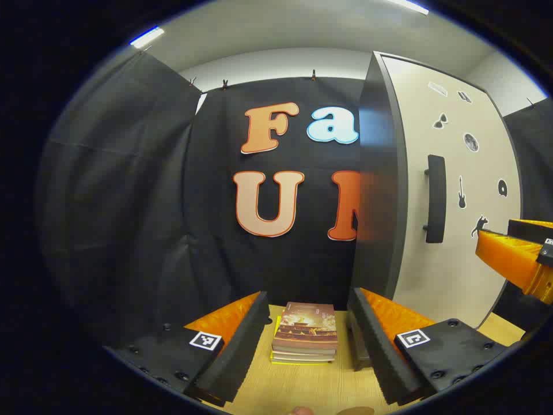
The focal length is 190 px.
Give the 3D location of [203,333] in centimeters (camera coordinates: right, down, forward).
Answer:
(-4.5, 7.7, 7.4)

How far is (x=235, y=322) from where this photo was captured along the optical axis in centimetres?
9.4

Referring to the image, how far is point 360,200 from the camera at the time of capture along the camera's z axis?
51.5 centimetres

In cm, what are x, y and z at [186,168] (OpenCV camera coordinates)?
(-44.6, -21.5, 80.6)

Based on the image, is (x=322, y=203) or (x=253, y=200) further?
(x=253, y=200)

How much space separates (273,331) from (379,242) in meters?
0.518

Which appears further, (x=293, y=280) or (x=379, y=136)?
(x=293, y=280)

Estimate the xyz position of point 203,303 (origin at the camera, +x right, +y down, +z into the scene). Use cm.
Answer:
(-39.9, 54.6, 77.8)

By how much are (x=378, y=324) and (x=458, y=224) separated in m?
0.244

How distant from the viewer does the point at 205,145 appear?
0.812m

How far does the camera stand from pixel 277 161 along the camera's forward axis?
749 millimetres

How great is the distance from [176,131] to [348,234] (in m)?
0.946

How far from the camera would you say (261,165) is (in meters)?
0.764

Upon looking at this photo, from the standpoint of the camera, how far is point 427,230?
0.166m

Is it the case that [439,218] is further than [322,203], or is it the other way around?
[322,203]

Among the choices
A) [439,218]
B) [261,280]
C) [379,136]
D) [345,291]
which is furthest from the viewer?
[261,280]

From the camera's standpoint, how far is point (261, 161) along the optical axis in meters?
0.765

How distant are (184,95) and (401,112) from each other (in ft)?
3.330

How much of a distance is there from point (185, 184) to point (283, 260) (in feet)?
1.944

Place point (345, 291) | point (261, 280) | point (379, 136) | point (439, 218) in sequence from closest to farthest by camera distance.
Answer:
point (439, 218), point (379, 136), point (345, 291), point (261, 280)

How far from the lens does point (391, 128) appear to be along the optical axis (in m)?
0.239

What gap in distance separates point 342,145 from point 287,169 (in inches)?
10.09

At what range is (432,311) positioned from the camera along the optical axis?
18.0 centimetres
